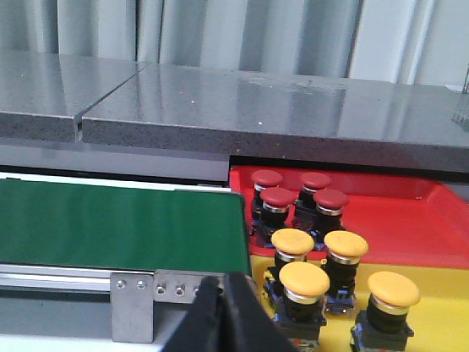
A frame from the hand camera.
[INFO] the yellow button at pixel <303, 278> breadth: 3.7 cm
